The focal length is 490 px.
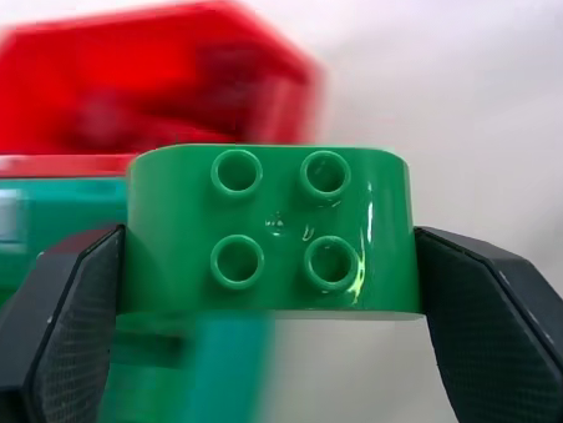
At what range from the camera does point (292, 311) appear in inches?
3.51

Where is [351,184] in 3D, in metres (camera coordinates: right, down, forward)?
(0.013, -0.005, 0.093)

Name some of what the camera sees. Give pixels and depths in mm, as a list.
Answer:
- larger green brick (274, 231): 91 mm

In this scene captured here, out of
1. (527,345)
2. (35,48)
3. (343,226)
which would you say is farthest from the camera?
(35,48)

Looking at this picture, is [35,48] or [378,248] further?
[35,48]

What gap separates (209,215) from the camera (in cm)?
9.0

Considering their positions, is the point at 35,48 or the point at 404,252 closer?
the point at 404,252

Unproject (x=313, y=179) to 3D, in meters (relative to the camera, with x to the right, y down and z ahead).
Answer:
(0.006, -0.006, 0.094)

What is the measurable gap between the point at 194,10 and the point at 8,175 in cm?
12.0

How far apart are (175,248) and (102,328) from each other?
1.9cm

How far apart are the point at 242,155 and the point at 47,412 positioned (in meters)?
0.054

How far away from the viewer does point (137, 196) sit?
0.314 feet

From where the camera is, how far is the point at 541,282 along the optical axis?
0.249 feet

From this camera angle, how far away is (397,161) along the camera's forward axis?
101mm

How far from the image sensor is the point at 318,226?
9.1 centimetres

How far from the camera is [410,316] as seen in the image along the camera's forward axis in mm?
100

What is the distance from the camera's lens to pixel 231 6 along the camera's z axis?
0.783 ft
